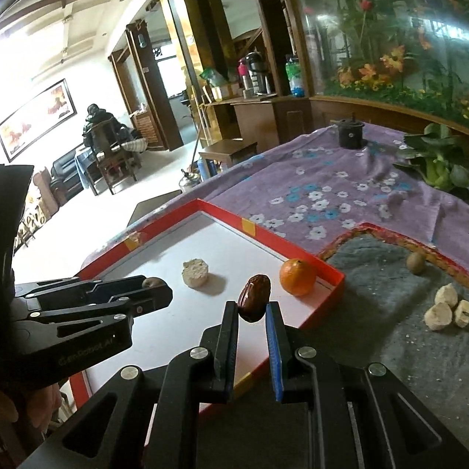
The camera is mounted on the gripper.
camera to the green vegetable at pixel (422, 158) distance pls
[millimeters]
291 millimeters
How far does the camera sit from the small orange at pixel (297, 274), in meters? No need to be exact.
0.19 meters
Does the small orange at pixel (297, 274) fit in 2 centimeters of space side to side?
no
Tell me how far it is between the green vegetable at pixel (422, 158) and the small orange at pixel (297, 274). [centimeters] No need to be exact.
34 centimeters
